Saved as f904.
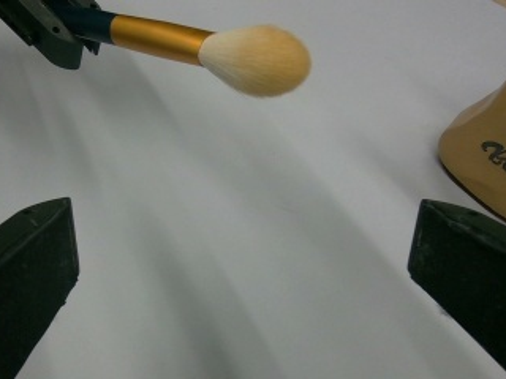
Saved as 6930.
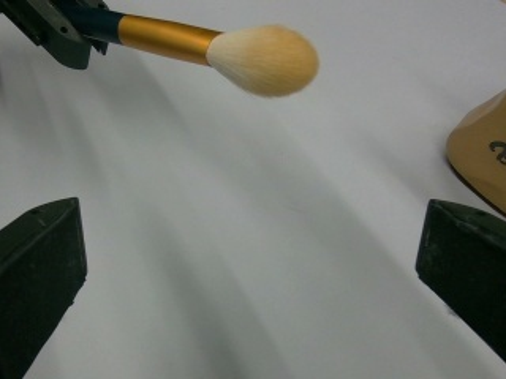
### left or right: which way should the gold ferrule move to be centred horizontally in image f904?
right

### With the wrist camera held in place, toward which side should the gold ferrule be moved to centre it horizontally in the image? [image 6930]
right

